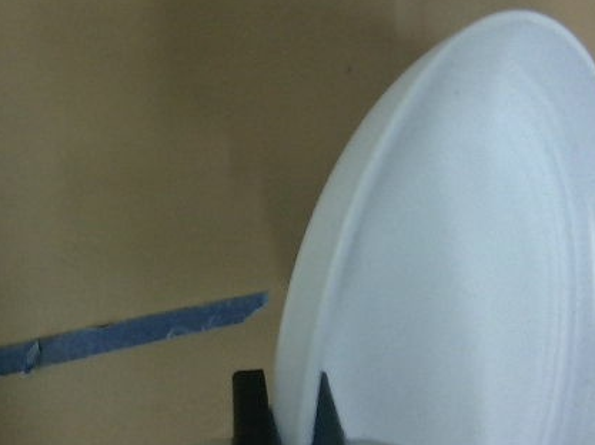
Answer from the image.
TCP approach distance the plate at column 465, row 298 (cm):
5.0
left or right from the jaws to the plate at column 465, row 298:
right
